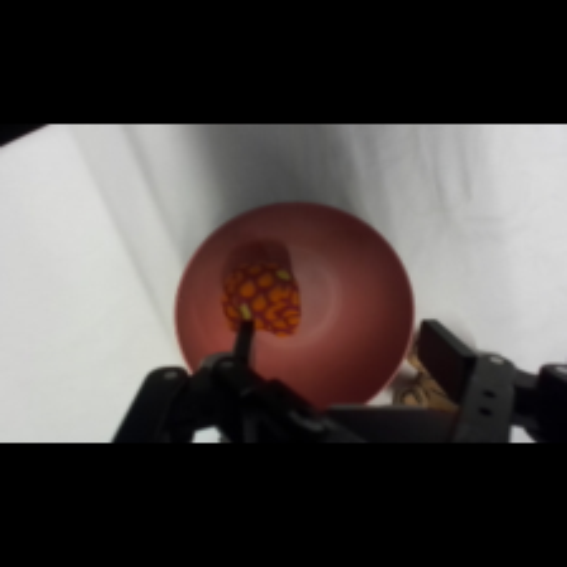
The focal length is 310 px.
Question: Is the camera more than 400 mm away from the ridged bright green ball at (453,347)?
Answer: The camera can't see the ridged bright green ball from here.

Question: Estimate the true distance between the spot at (449,256) and the pink bowl at (360,284). Report lengths in mm.
Answer: Roughly 85 mm

Question: Give me the range from the camera to the spot at (272,294). Report lengths in mm.
Answer: Roughly 248 mm

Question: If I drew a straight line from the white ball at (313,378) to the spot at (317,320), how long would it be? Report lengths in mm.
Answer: This photo doesn't show any white ball.

Question: Estimate how far from the lens the spot at (370,305) is. Report lengths in mm.
Answer: Roughly 256 mm

